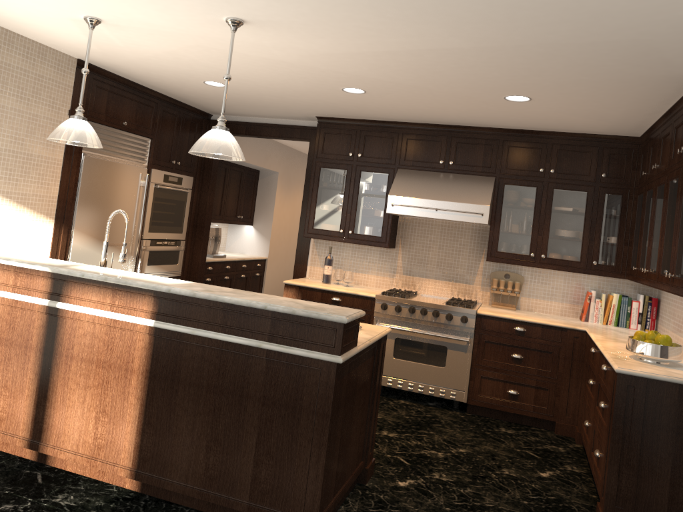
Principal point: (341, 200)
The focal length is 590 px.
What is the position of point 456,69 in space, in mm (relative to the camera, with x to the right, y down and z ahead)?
(739, -840, 3783)

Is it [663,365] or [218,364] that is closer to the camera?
[218,364]

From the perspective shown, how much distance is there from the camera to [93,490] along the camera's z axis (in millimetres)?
3036

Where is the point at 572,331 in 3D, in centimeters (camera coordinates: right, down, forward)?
(193, 109, 492)

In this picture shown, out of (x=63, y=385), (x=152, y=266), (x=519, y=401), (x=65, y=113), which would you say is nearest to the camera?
(x=63, y=385)

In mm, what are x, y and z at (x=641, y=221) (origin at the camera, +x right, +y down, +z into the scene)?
(2426, 167, 4754)

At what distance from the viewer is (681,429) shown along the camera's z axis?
318 centimetres

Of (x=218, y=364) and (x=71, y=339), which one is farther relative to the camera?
(x=71, y=339)

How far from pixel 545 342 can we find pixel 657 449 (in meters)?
1.79

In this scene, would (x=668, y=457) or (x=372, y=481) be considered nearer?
(x=668, y=457)

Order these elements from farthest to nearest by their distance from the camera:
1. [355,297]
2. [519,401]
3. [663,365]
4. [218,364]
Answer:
1. [355,297]
2. [519,401]
3. [663,365]
4. [218,364]

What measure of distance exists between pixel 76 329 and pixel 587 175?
431 cm

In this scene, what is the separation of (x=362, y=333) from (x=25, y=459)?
6.59 ft

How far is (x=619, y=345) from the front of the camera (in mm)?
4110

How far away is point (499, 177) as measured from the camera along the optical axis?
5.50m

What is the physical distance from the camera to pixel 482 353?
5137 millimetres

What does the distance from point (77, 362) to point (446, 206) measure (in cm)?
331

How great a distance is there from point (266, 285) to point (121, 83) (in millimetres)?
4159

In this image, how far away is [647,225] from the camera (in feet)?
14.8

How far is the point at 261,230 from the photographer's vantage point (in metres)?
8.67

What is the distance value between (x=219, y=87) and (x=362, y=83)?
1.44 metres

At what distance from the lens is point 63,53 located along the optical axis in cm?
463

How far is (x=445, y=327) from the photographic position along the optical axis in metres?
5.20
